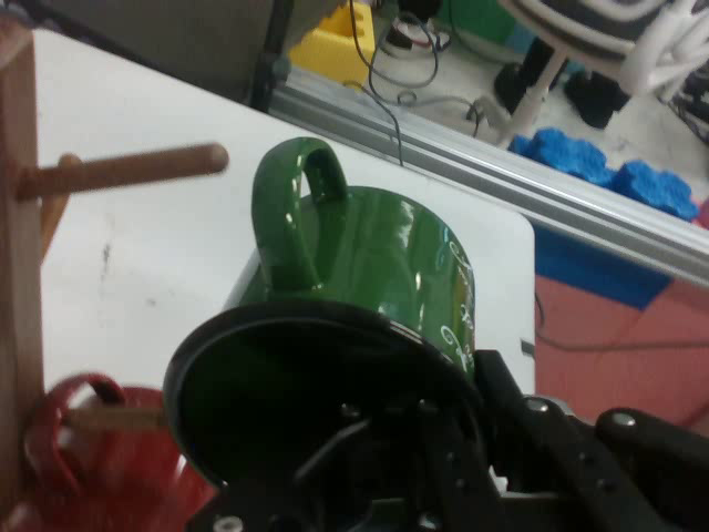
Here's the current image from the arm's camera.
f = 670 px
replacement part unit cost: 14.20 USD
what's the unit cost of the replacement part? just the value 14.20 USD
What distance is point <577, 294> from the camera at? 1.204 metres
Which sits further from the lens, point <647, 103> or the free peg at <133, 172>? point <647, 103>
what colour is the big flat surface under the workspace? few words White, with a few marks
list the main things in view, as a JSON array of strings ["green mug", "red mug", "wooden rack with pegs", "white tabletop", "black gripper", "yellow bin", "metal rail", "cables", "blue lumpy objects", "shoes"]
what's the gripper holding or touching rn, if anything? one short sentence The gripper is holding a green mug with a dark rim.
